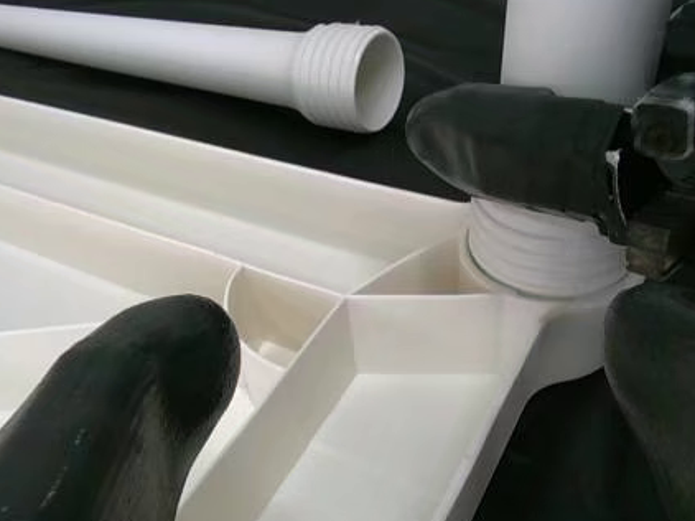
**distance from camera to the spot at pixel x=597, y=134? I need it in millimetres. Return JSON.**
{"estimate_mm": 123}

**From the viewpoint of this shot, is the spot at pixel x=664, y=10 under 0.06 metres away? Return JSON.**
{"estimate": false}

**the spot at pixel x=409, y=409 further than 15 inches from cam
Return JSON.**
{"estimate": false}

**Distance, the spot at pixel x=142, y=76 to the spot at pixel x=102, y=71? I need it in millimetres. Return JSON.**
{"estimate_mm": 48}

